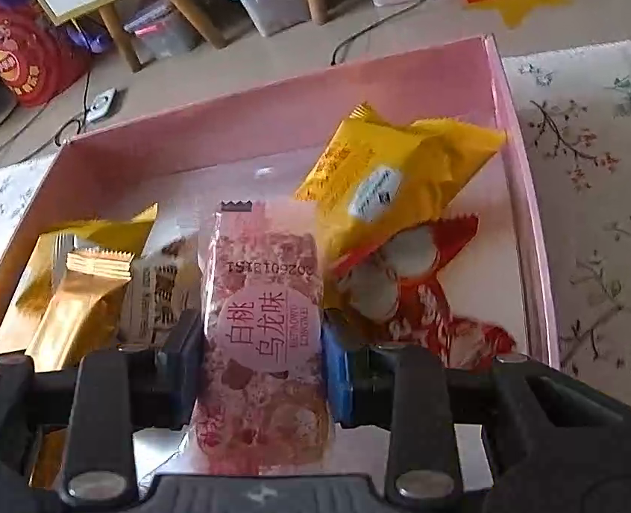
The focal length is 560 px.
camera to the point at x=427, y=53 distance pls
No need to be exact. 238 mm.
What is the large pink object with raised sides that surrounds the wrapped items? It is an open box.
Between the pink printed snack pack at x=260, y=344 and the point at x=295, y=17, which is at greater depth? The point at x=295, y=17.
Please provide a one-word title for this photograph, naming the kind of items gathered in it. Snacks
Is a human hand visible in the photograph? No, there is no human hand visible in the photograph.
